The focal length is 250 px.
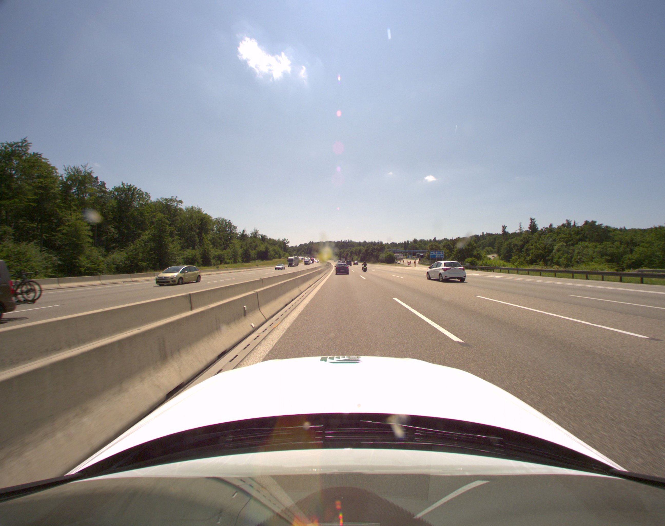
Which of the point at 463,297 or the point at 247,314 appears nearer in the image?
the point at 247,314

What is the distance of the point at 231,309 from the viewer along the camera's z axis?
500cm

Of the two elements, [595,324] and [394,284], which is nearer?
[595,324]

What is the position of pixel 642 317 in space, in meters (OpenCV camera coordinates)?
(7.53, 1.35, 6.15)

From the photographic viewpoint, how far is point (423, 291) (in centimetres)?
1215

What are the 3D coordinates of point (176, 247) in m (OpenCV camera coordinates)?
(-48.01, -4.09, 74.45)

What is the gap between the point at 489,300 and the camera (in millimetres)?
9106

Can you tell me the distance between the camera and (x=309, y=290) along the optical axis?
44.3ft

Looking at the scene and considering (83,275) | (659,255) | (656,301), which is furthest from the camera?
(659,255)

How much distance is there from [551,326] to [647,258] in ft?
327

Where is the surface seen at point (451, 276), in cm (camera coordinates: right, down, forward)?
(735, 99, 1602)

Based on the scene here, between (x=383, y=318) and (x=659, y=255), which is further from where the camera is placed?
(x=659, y=255)

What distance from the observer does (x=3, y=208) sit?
146 ft

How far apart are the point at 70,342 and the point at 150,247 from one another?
7898cm

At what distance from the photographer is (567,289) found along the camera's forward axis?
12.0m

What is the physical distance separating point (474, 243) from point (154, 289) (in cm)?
6317

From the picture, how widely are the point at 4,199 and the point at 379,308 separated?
240 feet

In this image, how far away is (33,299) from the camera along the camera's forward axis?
7.93 metres

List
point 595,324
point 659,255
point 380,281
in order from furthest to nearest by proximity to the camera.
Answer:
point 659,255
point 380,281
point 595,324

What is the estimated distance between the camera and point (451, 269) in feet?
52.7

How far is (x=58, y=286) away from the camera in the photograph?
8.64 m

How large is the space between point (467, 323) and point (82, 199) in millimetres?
92018

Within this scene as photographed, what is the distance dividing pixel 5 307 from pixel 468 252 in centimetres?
6885
